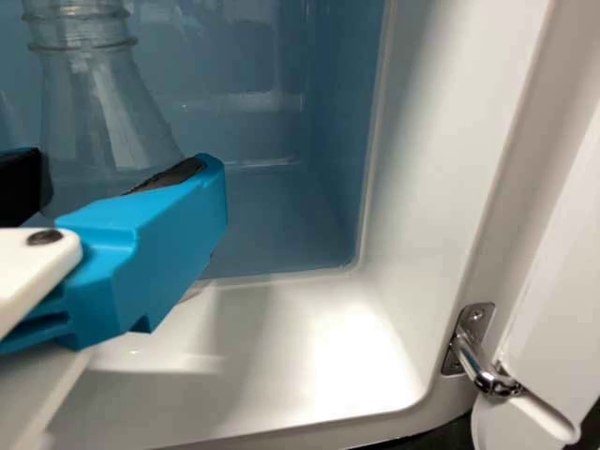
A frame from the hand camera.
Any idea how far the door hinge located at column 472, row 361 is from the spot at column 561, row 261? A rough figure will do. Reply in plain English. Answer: Roughly 46mm.
